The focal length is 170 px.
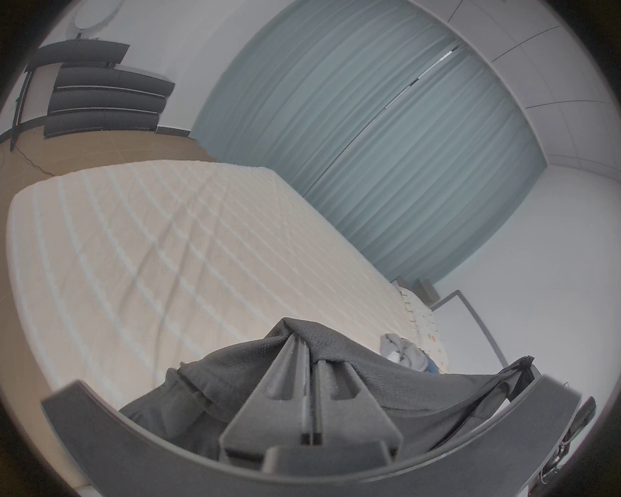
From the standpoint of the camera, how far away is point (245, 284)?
396 millimetres

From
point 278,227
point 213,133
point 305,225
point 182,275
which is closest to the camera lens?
point 182,275

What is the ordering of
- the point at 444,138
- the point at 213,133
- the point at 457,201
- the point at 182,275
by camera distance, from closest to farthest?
1. the point at 182,275
2. the point at 444,138
3. the point at 457,201
4. the point at 213,133

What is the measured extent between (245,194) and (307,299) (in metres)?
0.519

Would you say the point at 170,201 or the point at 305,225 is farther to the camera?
the point at 305,225

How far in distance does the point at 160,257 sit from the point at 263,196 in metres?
0.611

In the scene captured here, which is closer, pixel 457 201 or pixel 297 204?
pixel 297 204

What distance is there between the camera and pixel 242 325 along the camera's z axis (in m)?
0.316

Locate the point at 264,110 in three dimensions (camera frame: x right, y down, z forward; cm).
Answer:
(-43.1, -132.4, 130.8)

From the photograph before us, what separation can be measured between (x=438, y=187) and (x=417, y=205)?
276mm

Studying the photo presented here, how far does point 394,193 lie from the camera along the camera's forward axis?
1.376 m

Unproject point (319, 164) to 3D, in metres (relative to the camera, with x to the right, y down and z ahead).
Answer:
(0.089, -0.756, 1.421)

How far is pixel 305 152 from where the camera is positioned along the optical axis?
1.402 meters

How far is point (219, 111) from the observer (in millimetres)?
1376

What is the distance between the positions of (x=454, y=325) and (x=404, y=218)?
3.482ft

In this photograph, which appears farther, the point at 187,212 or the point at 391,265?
the point at 391,265

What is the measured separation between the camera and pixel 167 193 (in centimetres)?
38.1

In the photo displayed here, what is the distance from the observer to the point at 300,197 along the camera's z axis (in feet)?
4.097

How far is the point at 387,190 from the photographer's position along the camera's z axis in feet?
4.531

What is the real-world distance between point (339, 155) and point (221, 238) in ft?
4.324

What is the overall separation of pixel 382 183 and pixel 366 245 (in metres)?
0.615

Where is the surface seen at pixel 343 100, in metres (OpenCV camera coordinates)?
(0.291, -1.283, 1.149)

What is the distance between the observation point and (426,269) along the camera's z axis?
1589 millimetres
